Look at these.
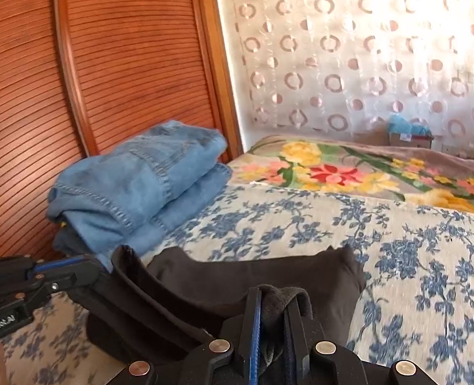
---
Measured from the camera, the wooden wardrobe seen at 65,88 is 69.0 cm away.
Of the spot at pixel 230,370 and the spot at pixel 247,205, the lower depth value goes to the spot at pixel 230,370.
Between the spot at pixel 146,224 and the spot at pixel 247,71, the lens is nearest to the spot at pixel 146,224.
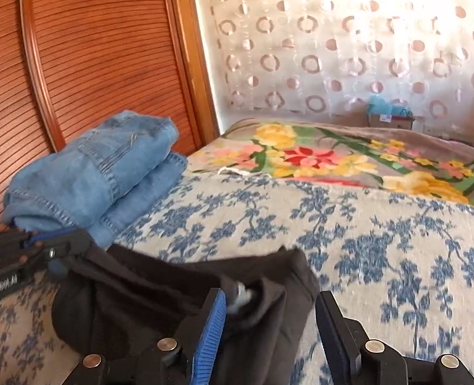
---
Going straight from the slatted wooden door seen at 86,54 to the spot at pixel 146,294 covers 93.8 cm.
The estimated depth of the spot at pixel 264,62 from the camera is 188.6 cm.
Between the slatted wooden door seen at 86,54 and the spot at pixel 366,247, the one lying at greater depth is the slatted wooden door seen at 86,54.
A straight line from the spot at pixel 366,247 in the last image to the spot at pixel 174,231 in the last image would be 21.5 cm long.
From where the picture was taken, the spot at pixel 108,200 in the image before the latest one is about 28.5 cm away.
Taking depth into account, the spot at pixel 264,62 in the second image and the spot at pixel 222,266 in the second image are 200.1 cm apart.
